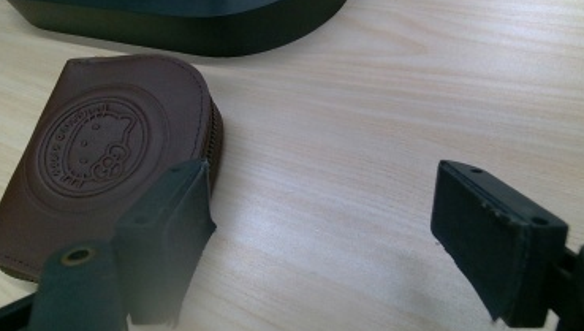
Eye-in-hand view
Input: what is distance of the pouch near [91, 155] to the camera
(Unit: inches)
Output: 5.7 in
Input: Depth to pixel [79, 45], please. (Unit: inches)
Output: 9.6 in
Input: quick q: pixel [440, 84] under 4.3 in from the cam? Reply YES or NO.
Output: NO
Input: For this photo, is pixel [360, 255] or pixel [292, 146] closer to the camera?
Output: pixel [360, 255]
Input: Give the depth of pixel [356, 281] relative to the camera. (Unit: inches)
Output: 5.3 in
